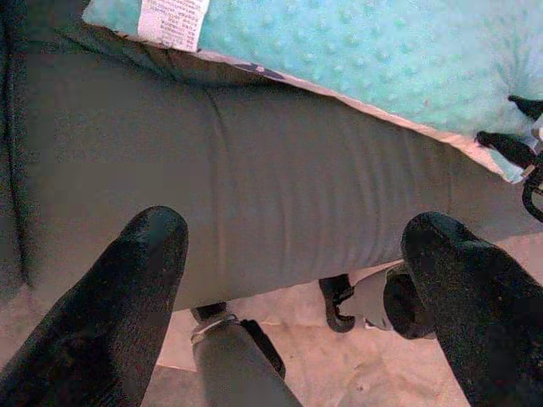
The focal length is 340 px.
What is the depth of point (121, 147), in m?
0.272
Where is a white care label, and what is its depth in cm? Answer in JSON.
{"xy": [170, 23], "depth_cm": 26.6}
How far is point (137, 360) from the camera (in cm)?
6.8
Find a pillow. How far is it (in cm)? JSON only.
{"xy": [434, 67], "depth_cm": 28.4}
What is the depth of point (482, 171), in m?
0.377
